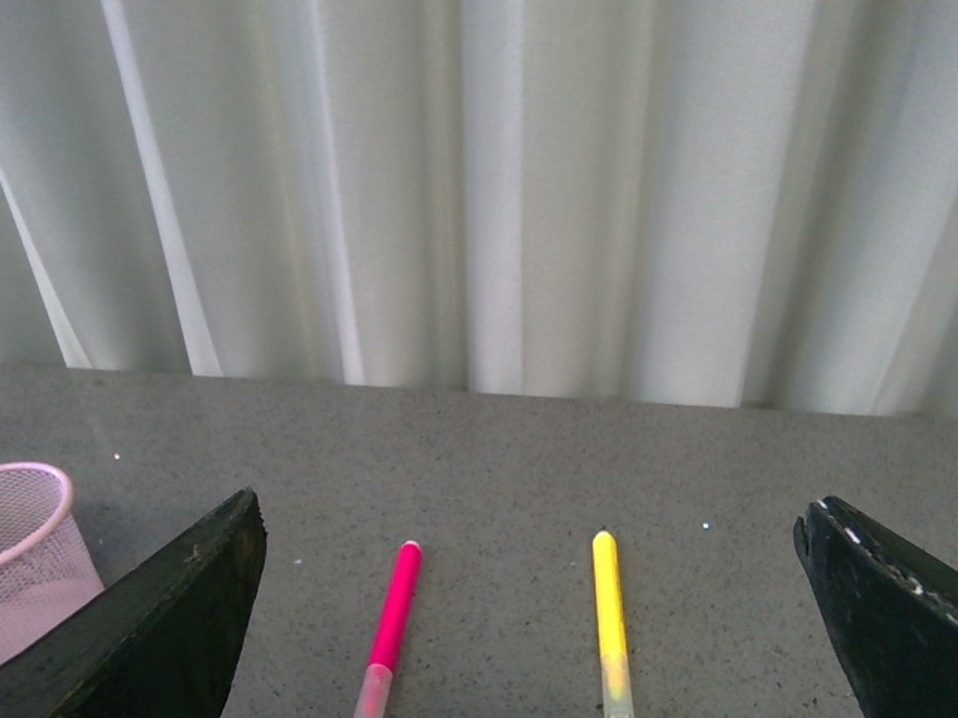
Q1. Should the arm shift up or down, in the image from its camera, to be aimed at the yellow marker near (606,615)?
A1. down

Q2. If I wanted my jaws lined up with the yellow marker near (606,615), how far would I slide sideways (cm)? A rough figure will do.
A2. right: 8

